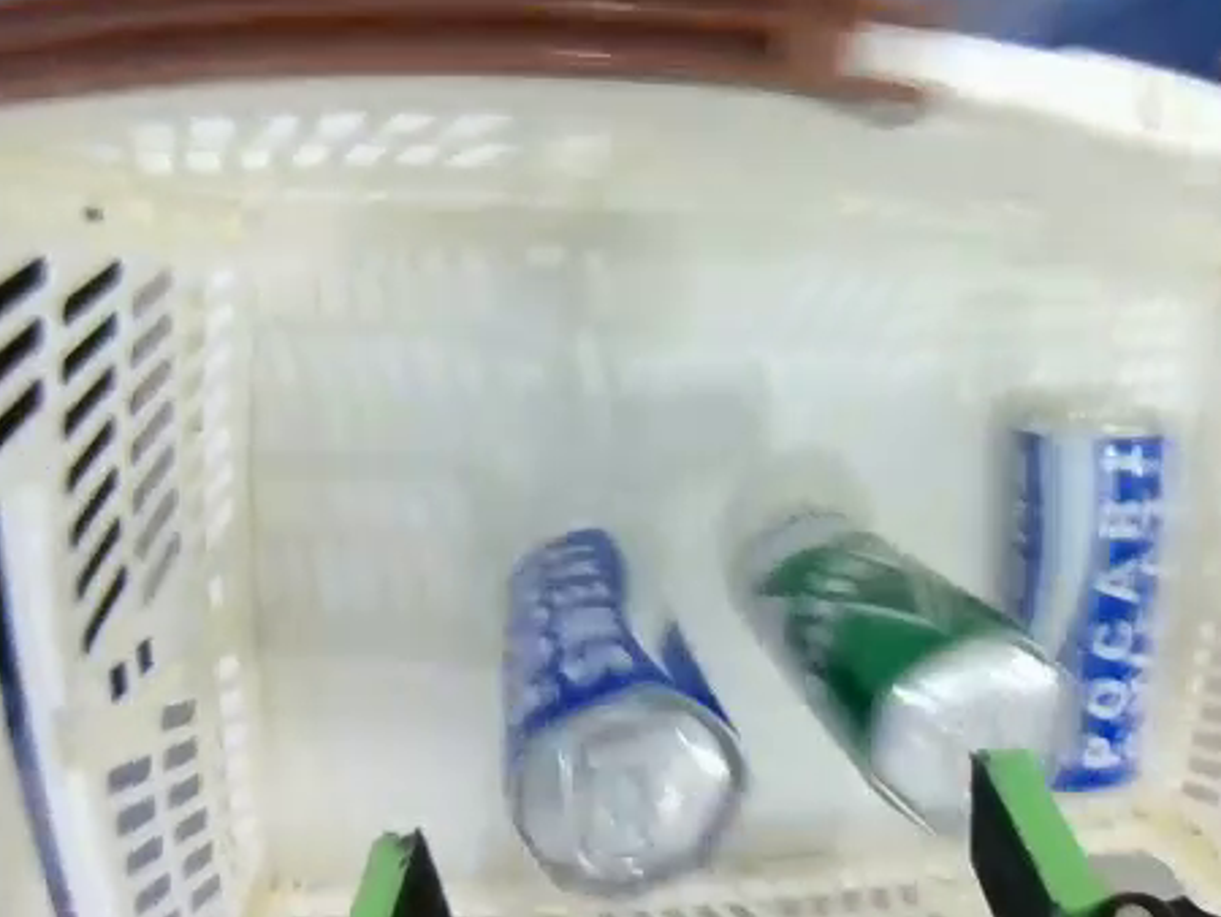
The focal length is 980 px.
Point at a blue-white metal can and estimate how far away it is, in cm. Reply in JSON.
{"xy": [619, 747], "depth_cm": 18.8}
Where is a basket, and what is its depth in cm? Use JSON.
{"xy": [194, 283], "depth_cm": 25.3}
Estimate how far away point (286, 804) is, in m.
0.33
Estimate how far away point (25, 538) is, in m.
0.16
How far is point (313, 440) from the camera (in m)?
0.30
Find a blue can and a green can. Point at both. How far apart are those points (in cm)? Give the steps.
Blue can: pixel (1092, 462), depth ~ 29.4 cm
Green can: pixel (921, 679), depth ~ 20.4 cm
Offset across the image ~ 9.7 cm
Depth offset = 29.4 - 20.4 = 9.0 cm
Straight-line distance = sqrt(offset across the image**2 + depth offset**2) = sqrt(9.7**2 + 9.0**2) = 13.2 cm
